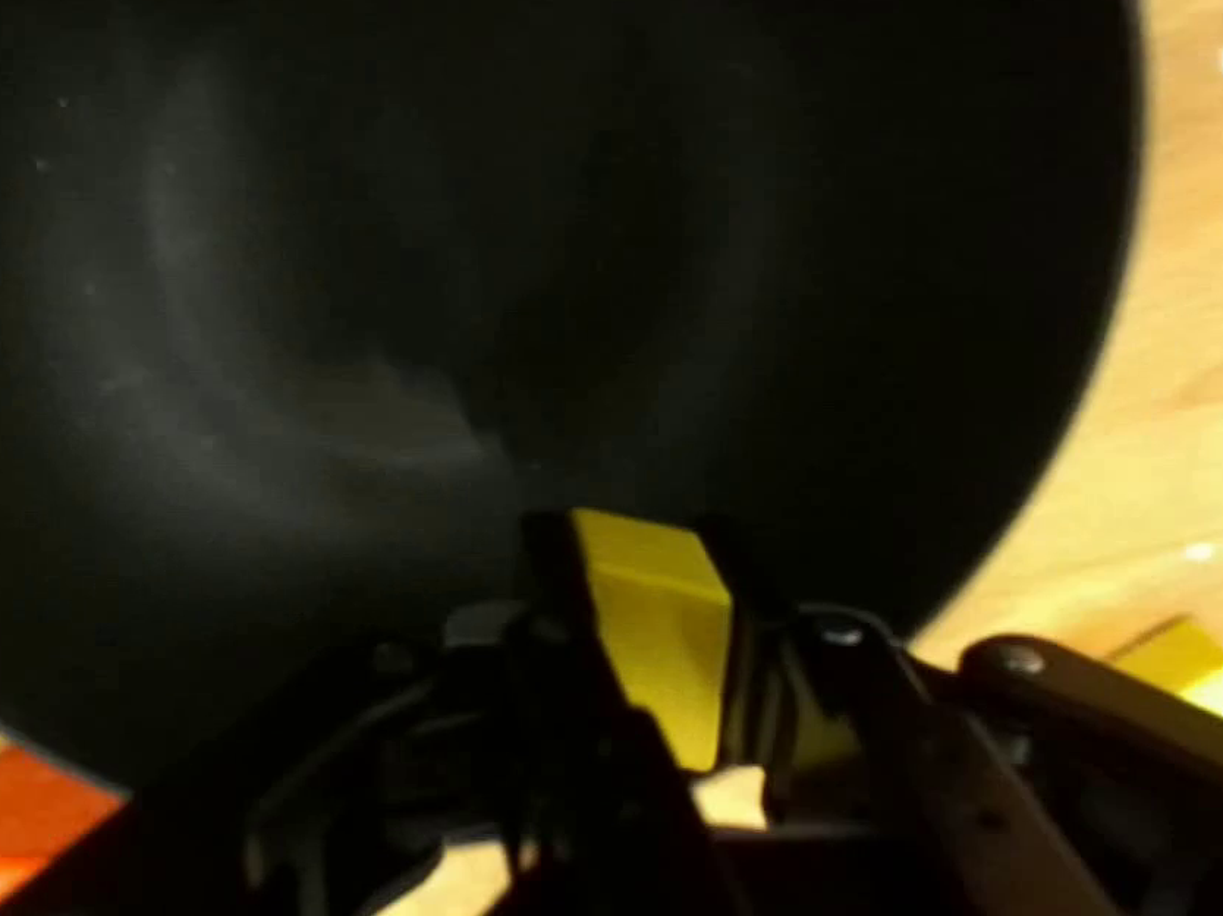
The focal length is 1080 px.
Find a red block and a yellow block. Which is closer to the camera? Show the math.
Red block: pixel (19, 811), depth ≈ 21.9 cm
Yellow block: pixel (659, 594), depth ≈ 14.0 cm
Compare the depths: 14.0 < 21.9
Closer: yellow block
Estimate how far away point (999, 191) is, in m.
0.155
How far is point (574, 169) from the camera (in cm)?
18.2
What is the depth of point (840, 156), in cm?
17.0
